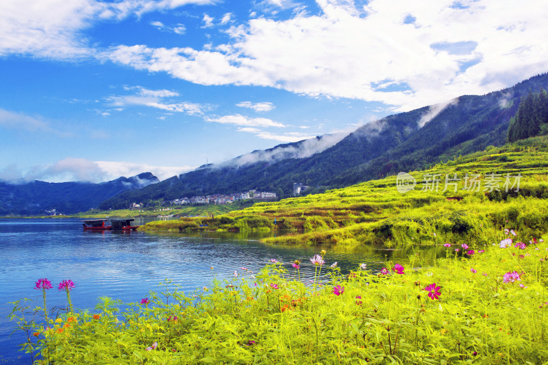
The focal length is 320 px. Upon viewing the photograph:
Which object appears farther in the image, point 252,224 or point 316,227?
point 252,224

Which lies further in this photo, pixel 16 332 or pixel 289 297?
pixel 16 332

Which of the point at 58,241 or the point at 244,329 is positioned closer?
the point at 244,329

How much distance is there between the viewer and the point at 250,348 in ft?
14.4

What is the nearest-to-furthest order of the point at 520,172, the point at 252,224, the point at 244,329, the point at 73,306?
the point at 244,329
the point at 73,306
the point at 520,172
the point at 252,224

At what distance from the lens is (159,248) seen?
1553 inches

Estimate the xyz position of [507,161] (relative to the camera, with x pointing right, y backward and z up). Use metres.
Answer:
(46.48, -63.41, 4.23)

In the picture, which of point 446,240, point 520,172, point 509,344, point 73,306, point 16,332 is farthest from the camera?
point 520,172

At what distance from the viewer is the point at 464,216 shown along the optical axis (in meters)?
27.1

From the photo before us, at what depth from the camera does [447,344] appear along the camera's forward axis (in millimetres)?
4152

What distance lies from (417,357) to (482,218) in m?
28.2

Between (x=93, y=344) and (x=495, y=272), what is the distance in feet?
28.3

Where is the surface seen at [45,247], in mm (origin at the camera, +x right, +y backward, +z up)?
(-30130, -41969, -8583)

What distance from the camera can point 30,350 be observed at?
6285 mm

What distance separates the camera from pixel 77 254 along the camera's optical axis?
1383 inches

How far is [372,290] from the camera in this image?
19.5ft

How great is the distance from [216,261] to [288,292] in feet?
72.8

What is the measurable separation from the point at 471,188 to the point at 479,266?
141 ft

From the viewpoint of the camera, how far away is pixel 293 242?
36031mm

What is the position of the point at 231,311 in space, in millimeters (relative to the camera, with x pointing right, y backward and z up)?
(-909, -6863, -2778)

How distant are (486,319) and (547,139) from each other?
91.7 meters

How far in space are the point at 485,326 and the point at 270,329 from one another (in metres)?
2.82

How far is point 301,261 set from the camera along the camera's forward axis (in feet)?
78.7
